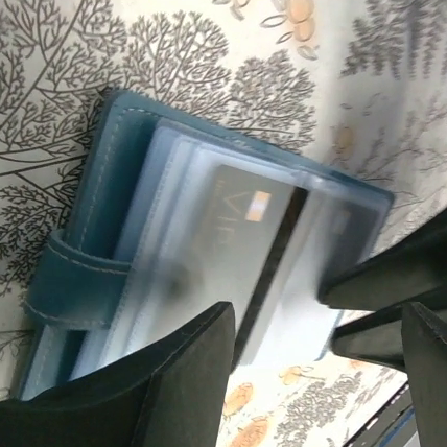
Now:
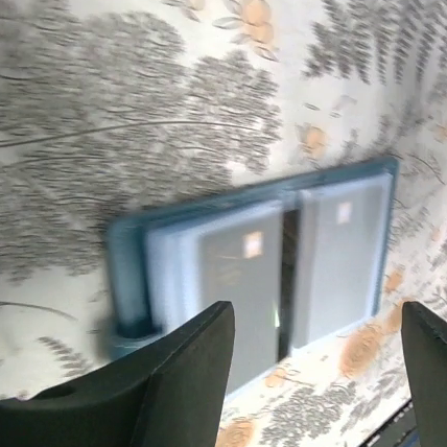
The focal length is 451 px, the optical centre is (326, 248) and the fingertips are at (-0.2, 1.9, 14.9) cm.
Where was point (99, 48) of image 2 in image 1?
[143, 53]
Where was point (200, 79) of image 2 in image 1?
[241, 83]
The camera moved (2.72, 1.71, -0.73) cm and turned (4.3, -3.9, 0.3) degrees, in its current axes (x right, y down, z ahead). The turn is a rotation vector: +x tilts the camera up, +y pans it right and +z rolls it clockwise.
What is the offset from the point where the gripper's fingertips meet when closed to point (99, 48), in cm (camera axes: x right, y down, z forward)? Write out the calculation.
Same point in image 1: (143, 53)
Lens distortion: small
Corrected for the turn = (143, 53) rotated by (-4.3, 3.9, -0.3) degrees = (182, 97)
Parallax in x = 182 - 99 = 83 px
Pixels from centre = 182 - 326 = -144 px
Depth = (focal length * move right - pixels from centre * move ahead) / parallax = (451 * 2.72 - (-144) * (-0.73)) / 83 = (1226.72 - 105.12) / 83 = 1121.6 / 83 = 13.5 cm
Right of the camera ≈ -6.9 cm
Down from the camera ≈ -6.1 cm
Offset = (right, down, depth) - fingertips = (-6.9, -6.1, 13.5) - (-0.2, 1.9, 14.9) = (-6.7, -8.0, -1.4) cm
Would the fingertips close on that exact spot? no
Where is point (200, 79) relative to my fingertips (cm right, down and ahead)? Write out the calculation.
Same point in image 1: (241, 83)
Lens distortion: small
Corrected for the turn = (241, 83) rotated by (-4.3, 3.9, -0.3) degrees = (273, 122)
Parallax in x = 273 - 200 = 73 px
Pixels from centre = 273 - 326 = -53 px
Depth = (focal length * move right - pixels from centre * move ahead) / parallax = (451 * 2.72 - (-53) * (-0.73)) / 73 = (1226.72 - 38.69) / 73 = 1188.03 / 73 = 16.3 cm
Right of the camera = (x - centre x) * depth / focal length = (200 - 326) * 16.3 / 451 = -4.6 cm
Down from the camera = (y - centre y) * depth / focal length = (79 - 248) * 16.3 / 451 = -6.1 cm
Offset = (right, down, depth) - fingertips = (-4.6, -6.1, 16.3) - (-0.2, 1.9, 14.9) = (-4.4, -8.0, 1.4) cm
Would the fingertips close on that exact spot? no
